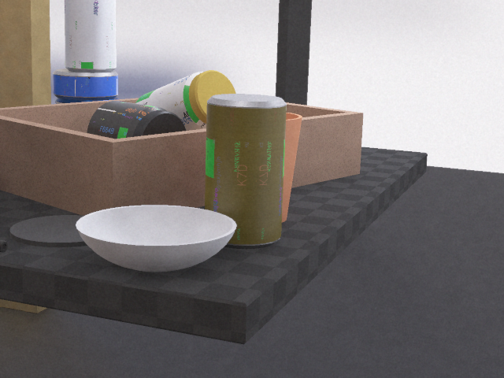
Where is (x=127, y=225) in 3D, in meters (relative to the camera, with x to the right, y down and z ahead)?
(-0.102, 0.030, 0.692)

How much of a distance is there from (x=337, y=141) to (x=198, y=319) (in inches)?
17.72

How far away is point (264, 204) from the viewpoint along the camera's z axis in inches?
27.12

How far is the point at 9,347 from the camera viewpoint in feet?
7.536

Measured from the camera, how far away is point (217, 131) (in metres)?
0.680

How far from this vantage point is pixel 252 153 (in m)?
0.675

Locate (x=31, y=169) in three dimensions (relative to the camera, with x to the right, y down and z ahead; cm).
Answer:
(-21.9, -1.9, 83.5)

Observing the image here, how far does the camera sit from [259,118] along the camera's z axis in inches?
26.39

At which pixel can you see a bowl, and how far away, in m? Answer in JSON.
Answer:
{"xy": [156, 231], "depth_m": 0.696}

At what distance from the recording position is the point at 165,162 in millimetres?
791

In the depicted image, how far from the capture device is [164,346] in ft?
7.688

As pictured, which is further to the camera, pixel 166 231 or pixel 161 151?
pixel 161 151

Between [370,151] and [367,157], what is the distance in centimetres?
4.8

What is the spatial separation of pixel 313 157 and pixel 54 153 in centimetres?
30.0

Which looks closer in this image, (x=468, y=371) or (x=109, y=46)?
(x=109, y=46)

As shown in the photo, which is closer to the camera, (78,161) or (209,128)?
(209,128)

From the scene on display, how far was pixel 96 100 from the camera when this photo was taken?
1.091 metres

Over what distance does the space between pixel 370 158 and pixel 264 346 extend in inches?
52.16
